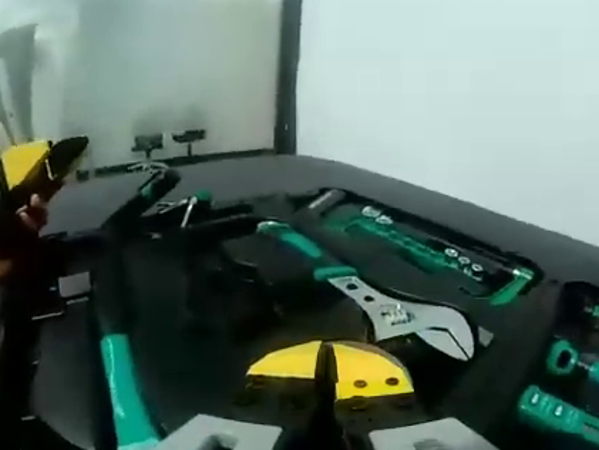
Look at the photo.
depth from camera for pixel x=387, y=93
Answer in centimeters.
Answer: 56.4 cm from the camera.
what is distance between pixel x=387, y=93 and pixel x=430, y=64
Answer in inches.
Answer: I get 4.7 in.
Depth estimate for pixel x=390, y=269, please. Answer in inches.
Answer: I'd estimate 7.8 in.
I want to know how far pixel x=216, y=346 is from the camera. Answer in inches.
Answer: About 5.1 in from the camera.
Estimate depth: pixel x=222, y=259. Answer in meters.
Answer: I'd estimate 0.205 m.
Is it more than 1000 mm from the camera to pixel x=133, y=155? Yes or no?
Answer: no
